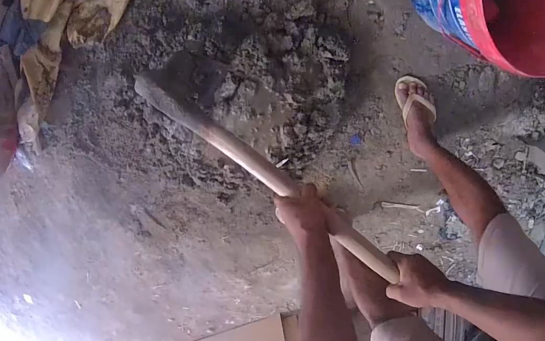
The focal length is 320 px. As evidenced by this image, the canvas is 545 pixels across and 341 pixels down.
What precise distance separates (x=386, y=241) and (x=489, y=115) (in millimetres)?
600

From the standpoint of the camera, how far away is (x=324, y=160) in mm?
975

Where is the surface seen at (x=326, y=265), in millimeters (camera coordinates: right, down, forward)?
(74, 132, 434)

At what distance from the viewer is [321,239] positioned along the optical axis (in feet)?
1.530

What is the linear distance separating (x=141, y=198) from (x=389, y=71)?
33.70 inches

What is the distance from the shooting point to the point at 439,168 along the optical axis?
28.78 inches

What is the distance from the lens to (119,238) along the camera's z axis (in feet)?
3.519

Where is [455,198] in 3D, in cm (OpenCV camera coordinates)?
(42.5, 5.6, 66.4)

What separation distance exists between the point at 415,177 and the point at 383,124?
0.781 ft

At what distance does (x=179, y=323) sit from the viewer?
126.0cm

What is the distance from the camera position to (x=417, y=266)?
47.6 cm

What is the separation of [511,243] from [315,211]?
37.5 cm

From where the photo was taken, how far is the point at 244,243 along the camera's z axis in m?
1.084

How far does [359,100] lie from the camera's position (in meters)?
0.884

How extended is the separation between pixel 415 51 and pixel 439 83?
12.8 centimetres

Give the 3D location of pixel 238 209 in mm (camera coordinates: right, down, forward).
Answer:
(-111, 124, 1035)

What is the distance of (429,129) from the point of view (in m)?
0.814
